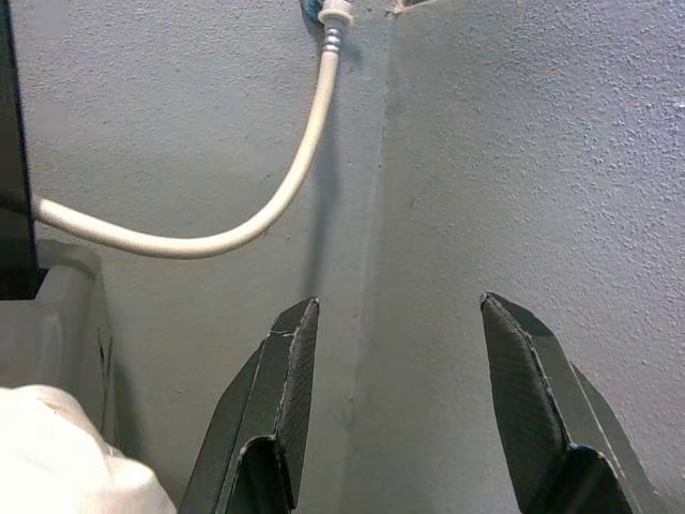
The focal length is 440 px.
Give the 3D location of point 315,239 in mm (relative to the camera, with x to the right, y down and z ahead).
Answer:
(-41, -19, 561)

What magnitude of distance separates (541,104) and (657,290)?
0.163 metres

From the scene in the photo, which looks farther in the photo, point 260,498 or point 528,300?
point 528,300

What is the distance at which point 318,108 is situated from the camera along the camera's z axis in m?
0.419

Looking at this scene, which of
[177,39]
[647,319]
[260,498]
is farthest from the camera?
[177,39]

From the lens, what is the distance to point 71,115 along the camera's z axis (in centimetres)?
41.0

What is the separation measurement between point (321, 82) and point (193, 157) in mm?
159

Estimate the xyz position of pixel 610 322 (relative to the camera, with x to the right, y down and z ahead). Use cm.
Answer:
(18.2, 4.7, 30.1)

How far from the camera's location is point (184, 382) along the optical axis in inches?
21.40

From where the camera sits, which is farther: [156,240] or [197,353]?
[197,353]

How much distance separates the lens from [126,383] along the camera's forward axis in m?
0.511

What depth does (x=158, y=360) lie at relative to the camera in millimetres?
520

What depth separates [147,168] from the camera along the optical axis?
451 millimetres

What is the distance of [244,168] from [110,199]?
141mm

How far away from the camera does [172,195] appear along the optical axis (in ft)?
1.538

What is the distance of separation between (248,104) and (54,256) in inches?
9.76

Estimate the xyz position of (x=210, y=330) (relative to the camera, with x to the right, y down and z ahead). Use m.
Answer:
(-0.169, 0.094, 0.537)

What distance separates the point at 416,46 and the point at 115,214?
37.2cm

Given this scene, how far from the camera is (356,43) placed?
510 mm

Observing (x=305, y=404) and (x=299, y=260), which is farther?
(x=299, y=260)

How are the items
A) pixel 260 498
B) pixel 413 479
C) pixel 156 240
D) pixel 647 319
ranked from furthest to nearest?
pixel 413 479
pixel 156 240
pixel 647 319
pixel 260 498

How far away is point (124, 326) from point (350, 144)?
33.8 centimetres

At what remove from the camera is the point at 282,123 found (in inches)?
19.50
